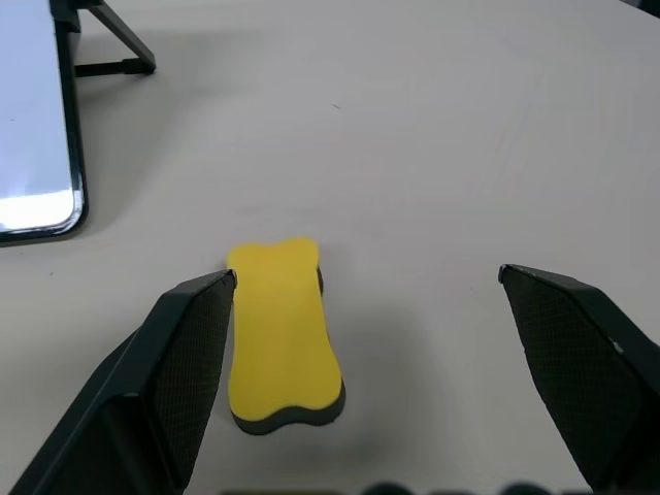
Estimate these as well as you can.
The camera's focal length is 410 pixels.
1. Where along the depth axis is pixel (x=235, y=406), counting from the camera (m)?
about 0.120 m
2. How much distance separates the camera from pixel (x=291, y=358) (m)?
about 0.129 m
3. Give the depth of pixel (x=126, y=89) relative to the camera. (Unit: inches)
about 9.3 in
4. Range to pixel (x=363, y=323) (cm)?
about 15.2 cm
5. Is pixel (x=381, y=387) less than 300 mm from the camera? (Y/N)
Y
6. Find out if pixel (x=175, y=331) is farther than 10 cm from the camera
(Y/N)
N
